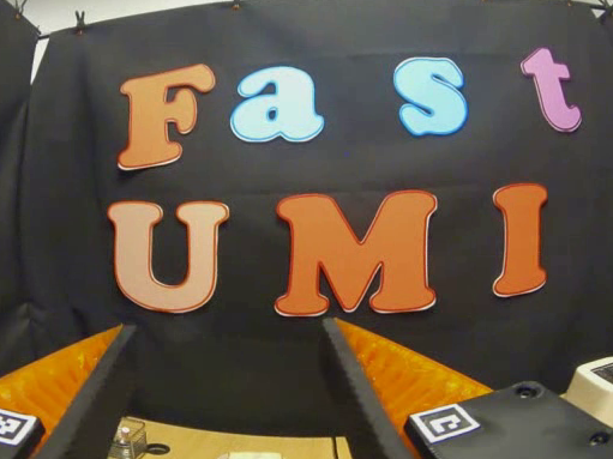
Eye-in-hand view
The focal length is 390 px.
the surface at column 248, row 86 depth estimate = 80.9 cm.
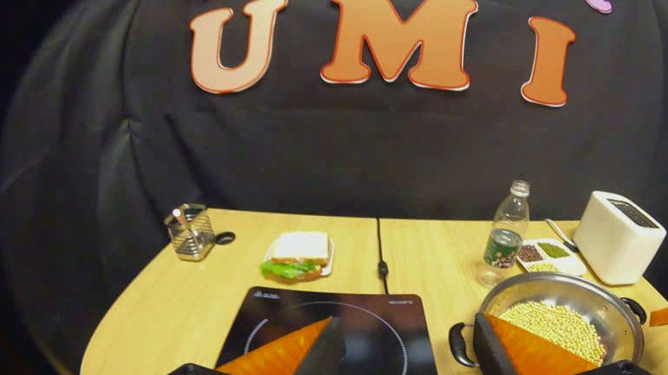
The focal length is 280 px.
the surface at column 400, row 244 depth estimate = 58.9 cm.
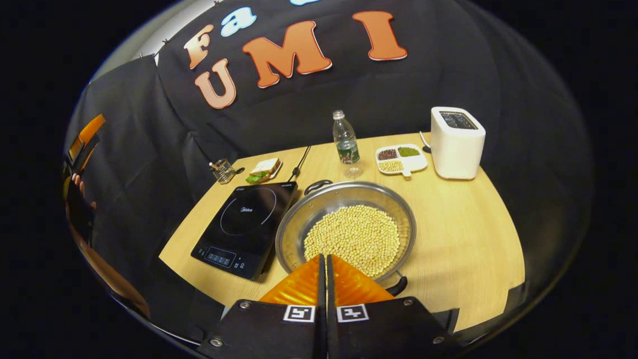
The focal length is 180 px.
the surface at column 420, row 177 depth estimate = 43.7 cm.
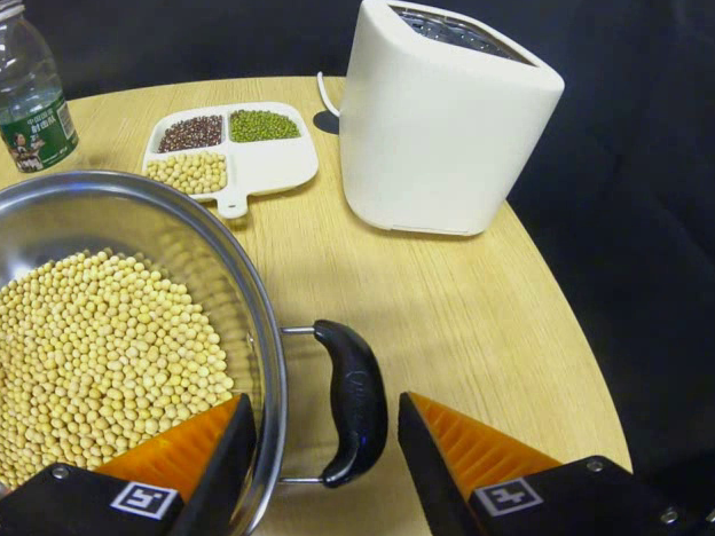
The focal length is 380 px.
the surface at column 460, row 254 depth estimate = 28.0 cm.
